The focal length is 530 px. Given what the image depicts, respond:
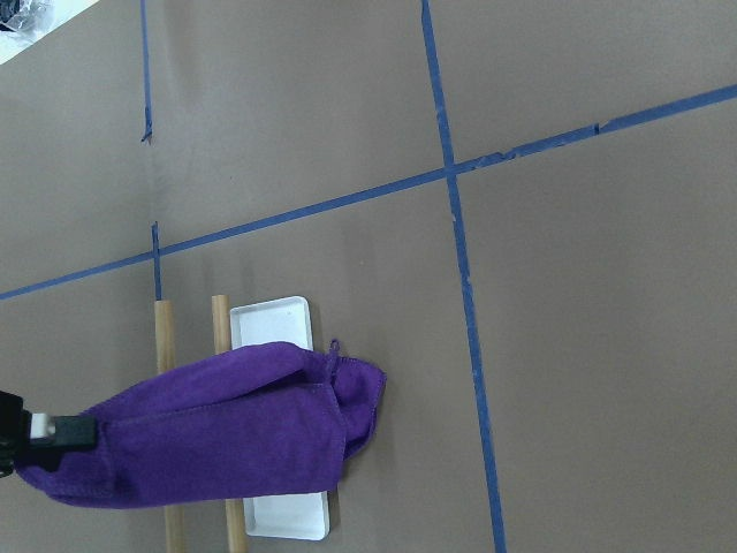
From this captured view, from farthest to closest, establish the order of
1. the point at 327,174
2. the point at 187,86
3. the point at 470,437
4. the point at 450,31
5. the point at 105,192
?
the point at 105,192 > the point at 187,86 > the point at 327,174 > the point at 450,31 > the point at 470,437

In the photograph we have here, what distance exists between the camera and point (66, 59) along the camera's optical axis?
0.82 meters

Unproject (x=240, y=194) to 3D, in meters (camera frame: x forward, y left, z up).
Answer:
(0.626, 0.153, 0.095)

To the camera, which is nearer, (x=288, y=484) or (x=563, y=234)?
(x=563, y=234)

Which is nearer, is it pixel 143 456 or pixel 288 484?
pixel 143 456

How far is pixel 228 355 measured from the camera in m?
0.47

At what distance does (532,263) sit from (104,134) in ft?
2.07

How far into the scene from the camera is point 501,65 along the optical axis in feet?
1.58

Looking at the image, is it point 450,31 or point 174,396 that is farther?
point 450,31

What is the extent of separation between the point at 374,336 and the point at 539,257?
0.17 m

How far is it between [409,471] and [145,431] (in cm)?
23.5

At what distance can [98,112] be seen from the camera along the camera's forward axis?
2.532 ft

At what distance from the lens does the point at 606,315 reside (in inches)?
16.70

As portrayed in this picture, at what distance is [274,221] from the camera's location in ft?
1.96

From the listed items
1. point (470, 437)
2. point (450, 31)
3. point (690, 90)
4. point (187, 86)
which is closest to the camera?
point (690, 90)

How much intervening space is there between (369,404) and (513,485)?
144 mm

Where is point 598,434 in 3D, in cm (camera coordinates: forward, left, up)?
(42.1, -18.0, -12.7)

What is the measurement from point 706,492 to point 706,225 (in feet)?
0.64

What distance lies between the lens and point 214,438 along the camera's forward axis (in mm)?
454

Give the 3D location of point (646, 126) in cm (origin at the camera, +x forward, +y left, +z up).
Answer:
(42.0, -21.8, 11.7)

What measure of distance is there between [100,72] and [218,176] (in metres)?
0.30

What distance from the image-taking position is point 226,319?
488 mm

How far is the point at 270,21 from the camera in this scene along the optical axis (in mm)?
622
